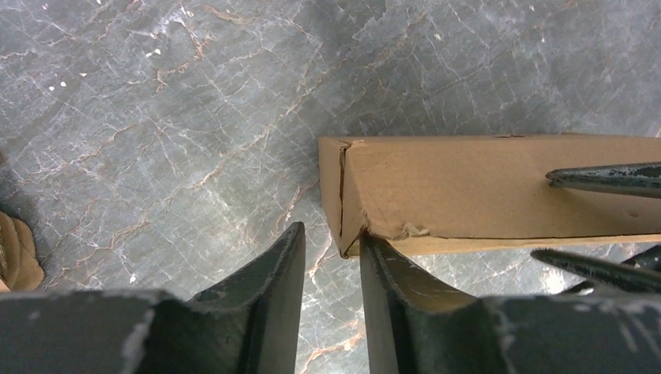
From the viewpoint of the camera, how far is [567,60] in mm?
247

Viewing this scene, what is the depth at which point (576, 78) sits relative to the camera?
0.250m

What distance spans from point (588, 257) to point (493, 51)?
0.176m

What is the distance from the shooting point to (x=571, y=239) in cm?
12.5

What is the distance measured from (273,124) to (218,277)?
4.49 inches

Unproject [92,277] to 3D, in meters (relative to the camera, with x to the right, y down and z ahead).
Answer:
(-0.165, 0.061, 0.225)

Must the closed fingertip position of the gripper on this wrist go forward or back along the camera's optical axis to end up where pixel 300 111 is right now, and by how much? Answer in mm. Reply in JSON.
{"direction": "forward", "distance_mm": 79}

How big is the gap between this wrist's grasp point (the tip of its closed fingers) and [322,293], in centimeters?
11.5

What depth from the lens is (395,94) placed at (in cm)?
23.4

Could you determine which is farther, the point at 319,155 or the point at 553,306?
the point at 319,155

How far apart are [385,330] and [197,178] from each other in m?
0.184

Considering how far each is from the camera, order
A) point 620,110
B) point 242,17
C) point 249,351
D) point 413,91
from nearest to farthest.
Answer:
point 249,351, point 242,17, point 413,91, point 620,110

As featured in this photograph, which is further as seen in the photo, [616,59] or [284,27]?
[616,59]

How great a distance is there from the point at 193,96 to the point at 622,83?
31.4cm

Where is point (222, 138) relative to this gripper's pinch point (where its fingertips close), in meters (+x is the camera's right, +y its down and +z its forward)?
(-0.073, -0.052, 0.075)

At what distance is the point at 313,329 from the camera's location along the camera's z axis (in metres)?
0.251

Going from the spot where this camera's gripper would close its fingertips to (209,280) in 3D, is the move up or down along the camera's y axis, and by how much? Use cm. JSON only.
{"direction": "down", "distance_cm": 4.6}

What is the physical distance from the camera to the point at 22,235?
21.0 centimetres

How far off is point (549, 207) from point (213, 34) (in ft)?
0.691

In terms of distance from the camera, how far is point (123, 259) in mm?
226

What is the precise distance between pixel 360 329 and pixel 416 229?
0.166 meters

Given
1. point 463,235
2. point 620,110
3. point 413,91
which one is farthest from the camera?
point 620,110

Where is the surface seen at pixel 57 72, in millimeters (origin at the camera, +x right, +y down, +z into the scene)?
(-172, -72, 206)

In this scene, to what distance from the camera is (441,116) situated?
0.790 ft

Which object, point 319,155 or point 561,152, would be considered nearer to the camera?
point 561,152

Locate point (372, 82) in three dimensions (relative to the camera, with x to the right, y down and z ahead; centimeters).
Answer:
(2.5, -7.3, 23.1)

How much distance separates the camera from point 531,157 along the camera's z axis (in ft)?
0.475
